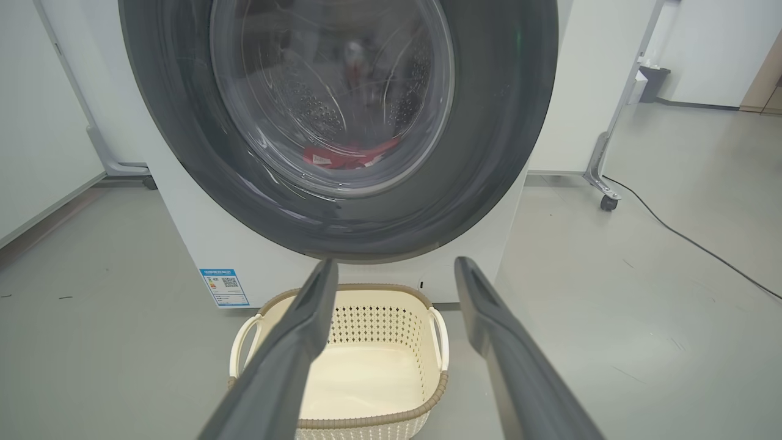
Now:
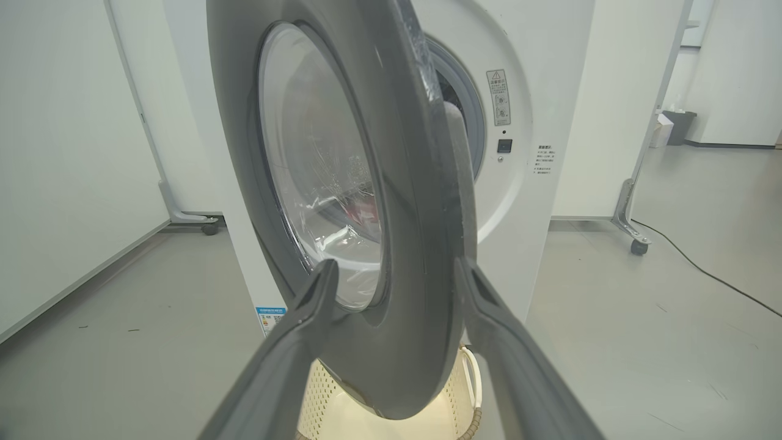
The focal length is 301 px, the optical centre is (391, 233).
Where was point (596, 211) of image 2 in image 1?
[570, 165]
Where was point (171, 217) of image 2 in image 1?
[106, 170]
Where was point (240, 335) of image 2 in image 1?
[187, 299]
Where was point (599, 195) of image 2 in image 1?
[573, 150]
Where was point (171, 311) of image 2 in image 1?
[107, 275]
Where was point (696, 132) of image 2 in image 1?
[668, 90]
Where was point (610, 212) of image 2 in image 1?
[583, 167]
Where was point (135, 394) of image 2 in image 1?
[66, 369]
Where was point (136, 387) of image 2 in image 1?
[67, 361]
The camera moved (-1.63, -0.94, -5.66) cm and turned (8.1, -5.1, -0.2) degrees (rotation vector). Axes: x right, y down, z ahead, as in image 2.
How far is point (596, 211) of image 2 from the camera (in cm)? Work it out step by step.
In image 1: (570, 165)
Lens distortion: small
With the camera's turn undone = (570, 165) rotated by (-8.1, 5.1, 0.2) degrees = (604, 207)
Disparity in x = 604 - 596 = 8 px, too small to triangulate
Estimated depth ≈ 106.9 cm
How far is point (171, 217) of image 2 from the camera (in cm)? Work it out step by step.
In image 1: (106, 170)
Lens distortion: too large to triangulate
Estimated depth ≈ 103.9 cm
